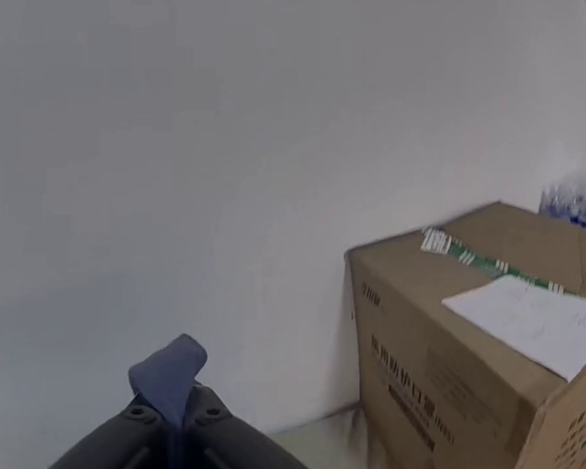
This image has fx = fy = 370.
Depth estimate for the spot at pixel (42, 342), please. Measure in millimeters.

740 millimeters

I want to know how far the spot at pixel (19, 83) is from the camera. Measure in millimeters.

593 millimeters

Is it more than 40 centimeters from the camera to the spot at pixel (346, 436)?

Yes

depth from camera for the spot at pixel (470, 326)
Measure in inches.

22.7 inches

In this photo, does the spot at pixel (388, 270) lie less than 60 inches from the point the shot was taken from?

Yes

